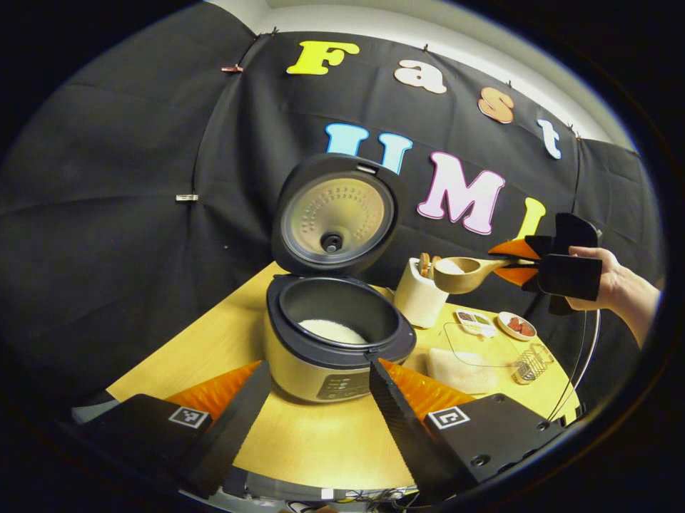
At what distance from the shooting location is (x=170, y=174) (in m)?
0.59

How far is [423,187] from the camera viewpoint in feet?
2.58

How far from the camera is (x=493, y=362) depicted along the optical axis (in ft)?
1.51

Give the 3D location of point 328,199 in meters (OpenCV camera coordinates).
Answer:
(-0.022, -0.106, 0.364)

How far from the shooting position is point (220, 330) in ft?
1.32

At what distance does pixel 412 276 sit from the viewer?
1.984 feet

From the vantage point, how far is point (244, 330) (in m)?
0.43

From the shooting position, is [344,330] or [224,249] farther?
[224,249]

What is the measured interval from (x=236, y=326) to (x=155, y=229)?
21.12 inches

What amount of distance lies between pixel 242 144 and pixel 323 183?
26.29 inches

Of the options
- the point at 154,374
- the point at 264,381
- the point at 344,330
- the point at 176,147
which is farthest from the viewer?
the point at 176,147

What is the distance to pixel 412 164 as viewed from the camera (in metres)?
0.77

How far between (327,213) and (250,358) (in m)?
0.33

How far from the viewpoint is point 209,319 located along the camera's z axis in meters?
0.42

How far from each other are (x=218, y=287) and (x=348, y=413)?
833mm

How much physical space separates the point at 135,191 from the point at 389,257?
0.94m

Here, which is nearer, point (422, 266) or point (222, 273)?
point (422, 266)

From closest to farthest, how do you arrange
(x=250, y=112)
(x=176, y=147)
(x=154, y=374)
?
(x=154, y=374) < (x=176, y=147) < (x=250, y=112)

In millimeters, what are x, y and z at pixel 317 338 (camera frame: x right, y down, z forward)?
(-29, 117, 267)

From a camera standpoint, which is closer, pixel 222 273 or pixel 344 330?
pixel 344 330

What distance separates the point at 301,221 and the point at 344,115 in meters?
0.66

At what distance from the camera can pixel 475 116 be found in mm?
647

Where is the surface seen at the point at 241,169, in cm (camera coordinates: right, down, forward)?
(-38.7, -39.2, 77.4)
